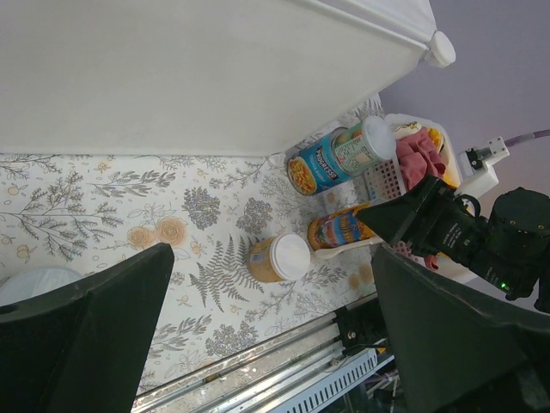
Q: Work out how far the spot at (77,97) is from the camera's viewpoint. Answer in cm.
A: Close to 28.7 centimetres.
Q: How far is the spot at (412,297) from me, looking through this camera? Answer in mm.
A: Depth: 107 millimetres.
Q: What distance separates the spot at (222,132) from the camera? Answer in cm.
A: I'd estimate 43.4 centimetres.
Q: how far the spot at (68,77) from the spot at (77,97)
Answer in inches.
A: Estimated: 1.2 inches.
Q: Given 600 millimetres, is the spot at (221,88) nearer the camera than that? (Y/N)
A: Y
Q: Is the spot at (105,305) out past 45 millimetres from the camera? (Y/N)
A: Y
